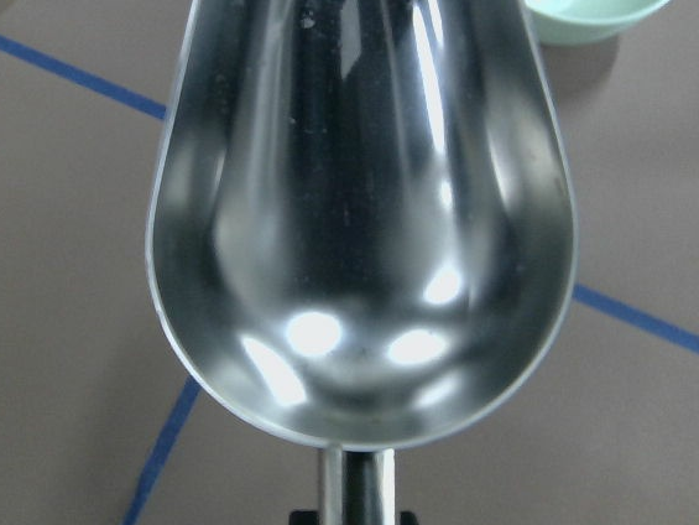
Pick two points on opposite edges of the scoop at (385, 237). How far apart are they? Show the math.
Actual span ≈ 12.4 cm
Endpoints: (147, 237), (574, 237)
Apparent span = 574 − 147 = 427 px
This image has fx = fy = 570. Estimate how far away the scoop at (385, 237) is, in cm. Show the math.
Distance from the camera = focal length × actual span / apparent span = 570 × 12.4 / 427 = 16.6 cm
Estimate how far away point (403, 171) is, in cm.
16.6
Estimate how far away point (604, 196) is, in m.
0.349
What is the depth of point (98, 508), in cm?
30.6
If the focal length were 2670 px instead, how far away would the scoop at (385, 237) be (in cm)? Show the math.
Distance from the camera = focal length × actual span / apparent span = 2670 × 12.4 / 427 = 77.5 cm
